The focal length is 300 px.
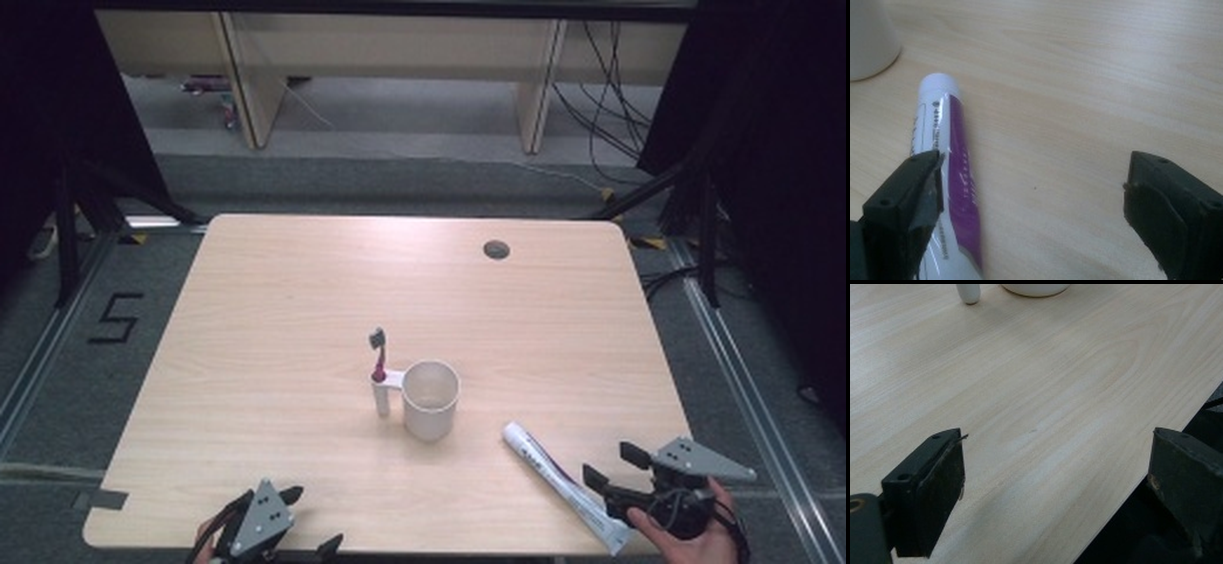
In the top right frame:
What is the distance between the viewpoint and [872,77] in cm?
23.9

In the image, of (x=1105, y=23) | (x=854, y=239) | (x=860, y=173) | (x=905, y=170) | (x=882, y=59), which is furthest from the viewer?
(x=1105, y=23)

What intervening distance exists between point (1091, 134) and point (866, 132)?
0.154m

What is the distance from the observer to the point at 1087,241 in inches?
5.67

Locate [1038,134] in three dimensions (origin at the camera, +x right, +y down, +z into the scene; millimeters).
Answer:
(0, -4, 188)

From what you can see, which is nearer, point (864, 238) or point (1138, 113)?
point (864, 238)

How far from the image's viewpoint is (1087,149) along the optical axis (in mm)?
179

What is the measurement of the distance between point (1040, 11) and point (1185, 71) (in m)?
0.141

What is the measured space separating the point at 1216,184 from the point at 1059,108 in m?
0.098

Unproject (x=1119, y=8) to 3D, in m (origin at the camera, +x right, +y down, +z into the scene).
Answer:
(0.073, -0.117, 0.276)

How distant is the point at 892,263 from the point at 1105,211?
11.3cm

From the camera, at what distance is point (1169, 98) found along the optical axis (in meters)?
0.202

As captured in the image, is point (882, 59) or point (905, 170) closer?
point (905, 170)

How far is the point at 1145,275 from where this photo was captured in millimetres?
133

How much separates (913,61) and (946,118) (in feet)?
0.385

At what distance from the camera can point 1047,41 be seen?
0.827 ft

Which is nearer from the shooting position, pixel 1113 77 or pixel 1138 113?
pixel 1138 113

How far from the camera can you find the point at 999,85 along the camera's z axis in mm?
221

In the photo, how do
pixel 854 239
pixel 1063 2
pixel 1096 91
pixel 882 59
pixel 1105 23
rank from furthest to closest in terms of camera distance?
1. pixel 1063 2
2. pixel 1105 23
3. pixel 882 59
4. pixel 1096 91
5. pixel 854 239

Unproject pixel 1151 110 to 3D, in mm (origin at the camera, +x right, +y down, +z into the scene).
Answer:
(72, -18, 196)

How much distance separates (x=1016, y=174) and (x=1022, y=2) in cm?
20.3

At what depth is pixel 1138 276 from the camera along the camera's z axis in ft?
0.437

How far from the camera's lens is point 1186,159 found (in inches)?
6.72
